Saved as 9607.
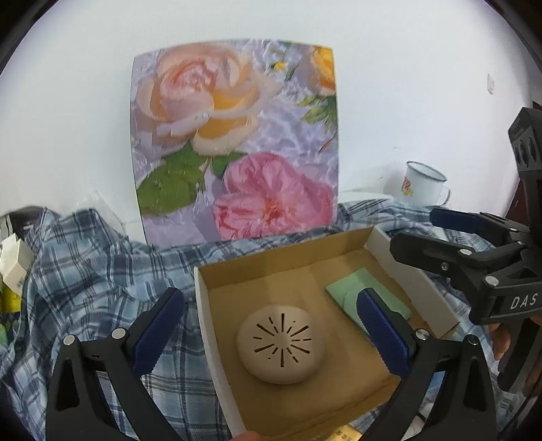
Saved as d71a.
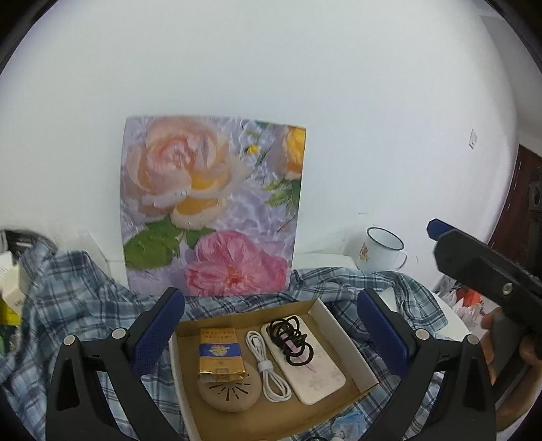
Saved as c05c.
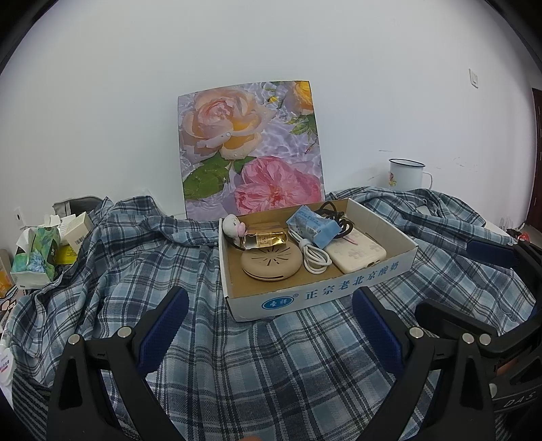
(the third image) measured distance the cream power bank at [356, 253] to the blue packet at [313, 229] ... 6.7 centimetres.
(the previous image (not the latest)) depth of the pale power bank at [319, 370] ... 22.9 centimetres.
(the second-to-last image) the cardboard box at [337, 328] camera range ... 28.0 centimetres.
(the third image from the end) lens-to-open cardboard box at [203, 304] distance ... 17.2 centimetres.
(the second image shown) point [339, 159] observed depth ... 43.8 centimetres.
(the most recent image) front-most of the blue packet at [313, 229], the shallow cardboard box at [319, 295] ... The shallow cardboard box.
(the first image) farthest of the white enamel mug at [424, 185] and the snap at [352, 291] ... The white enamel mug.
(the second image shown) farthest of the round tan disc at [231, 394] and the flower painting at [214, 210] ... The flower painting.
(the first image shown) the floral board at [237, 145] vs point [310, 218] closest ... The floral board at [237, 145].
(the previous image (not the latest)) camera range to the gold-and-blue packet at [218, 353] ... 21.5 centimetres.
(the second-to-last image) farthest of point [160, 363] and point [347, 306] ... Point [347, 306].
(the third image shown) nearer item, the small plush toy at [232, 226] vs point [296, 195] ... The small plush toy at [232, 226].
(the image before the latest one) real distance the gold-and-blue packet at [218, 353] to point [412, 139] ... 68.4 centimetres.
